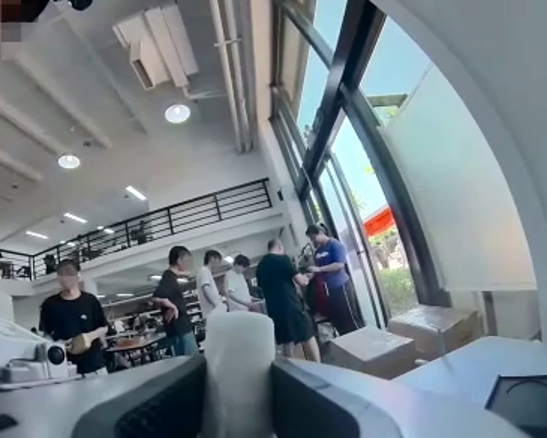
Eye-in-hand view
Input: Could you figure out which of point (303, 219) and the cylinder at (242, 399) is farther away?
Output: point (303, 219)
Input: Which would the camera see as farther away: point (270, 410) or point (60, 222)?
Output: point (60, 222)
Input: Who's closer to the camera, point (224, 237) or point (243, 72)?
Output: point (243, 72)
